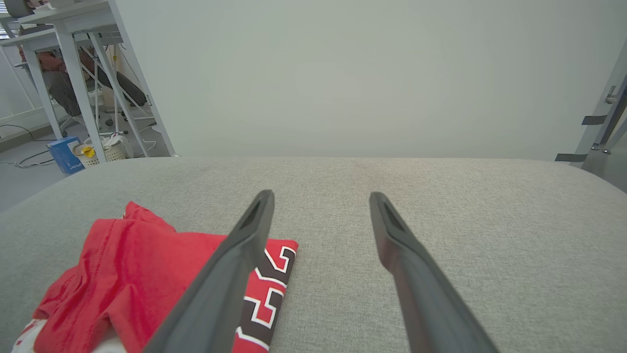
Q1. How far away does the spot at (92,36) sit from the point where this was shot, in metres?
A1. It's about 1.05 metres away.

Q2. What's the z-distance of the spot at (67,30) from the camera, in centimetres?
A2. Close to 82 centimetres.

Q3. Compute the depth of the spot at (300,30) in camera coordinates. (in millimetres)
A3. Estimated at 491 millimetres.

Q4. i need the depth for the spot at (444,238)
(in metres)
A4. Around 0.25 metres.

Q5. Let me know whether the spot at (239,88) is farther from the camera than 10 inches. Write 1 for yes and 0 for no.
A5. 1

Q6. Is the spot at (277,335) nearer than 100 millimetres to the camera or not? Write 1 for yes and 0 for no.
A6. 0

